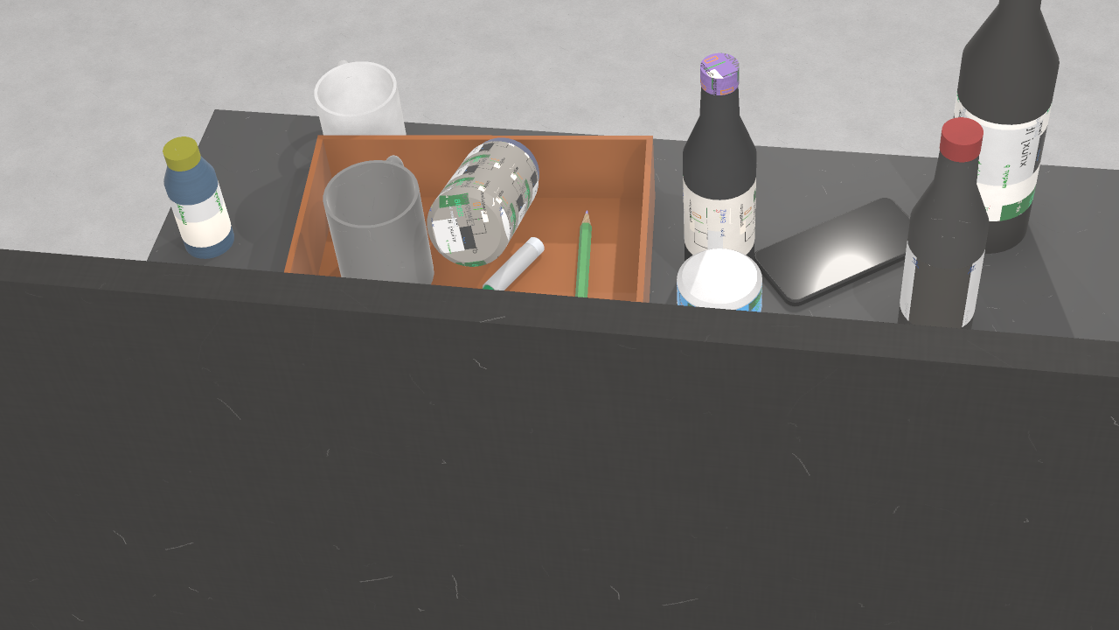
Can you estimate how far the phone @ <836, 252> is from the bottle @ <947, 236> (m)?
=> 0.19 m
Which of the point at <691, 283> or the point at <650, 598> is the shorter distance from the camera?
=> the point at <650, 598>
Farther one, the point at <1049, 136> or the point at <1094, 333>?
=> the point at <1049, 136>
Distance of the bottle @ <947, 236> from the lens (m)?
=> 1.29 m
